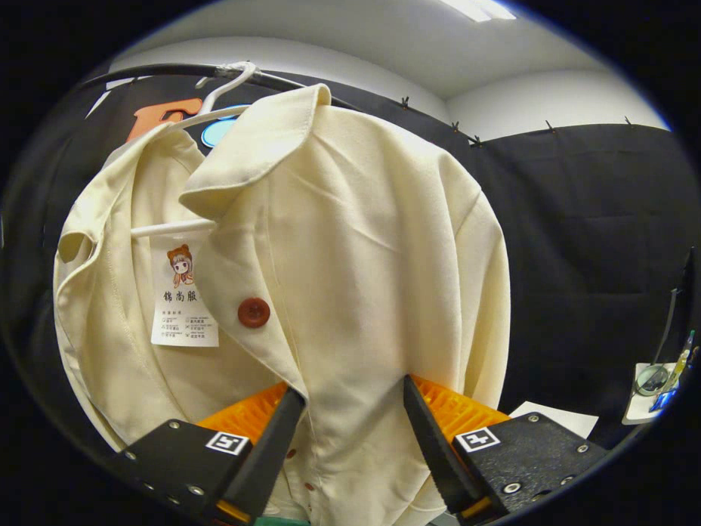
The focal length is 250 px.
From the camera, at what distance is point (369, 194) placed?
120mm

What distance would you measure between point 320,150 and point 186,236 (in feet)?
0.374

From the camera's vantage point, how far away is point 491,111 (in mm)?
1649

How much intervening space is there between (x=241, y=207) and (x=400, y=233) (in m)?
0.080

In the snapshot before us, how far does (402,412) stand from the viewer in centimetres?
12.3

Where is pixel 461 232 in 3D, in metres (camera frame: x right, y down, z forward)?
(0.057, -0.018, 0.114)

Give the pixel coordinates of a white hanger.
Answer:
(219, 91)

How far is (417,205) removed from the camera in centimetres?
11.2

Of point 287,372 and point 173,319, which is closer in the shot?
point 287,372

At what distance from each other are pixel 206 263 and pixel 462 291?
0.132 m

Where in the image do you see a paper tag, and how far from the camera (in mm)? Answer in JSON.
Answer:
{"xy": [184, 299], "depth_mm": 144}

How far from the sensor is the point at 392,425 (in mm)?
122

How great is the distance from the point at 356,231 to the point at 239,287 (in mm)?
65

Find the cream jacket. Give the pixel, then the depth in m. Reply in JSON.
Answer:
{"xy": [347, 243], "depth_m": 0.117}

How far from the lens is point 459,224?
11.4 centimetres

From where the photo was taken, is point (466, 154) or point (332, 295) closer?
point (332, 295)

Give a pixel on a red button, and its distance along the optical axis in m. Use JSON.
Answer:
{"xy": [254, 312], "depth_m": 0.107}

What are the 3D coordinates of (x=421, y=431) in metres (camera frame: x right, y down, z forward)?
(0.033, 0.088, 0.082)

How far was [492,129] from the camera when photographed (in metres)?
1.667

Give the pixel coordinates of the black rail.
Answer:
(166, 70)

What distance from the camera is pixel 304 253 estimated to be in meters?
0.123
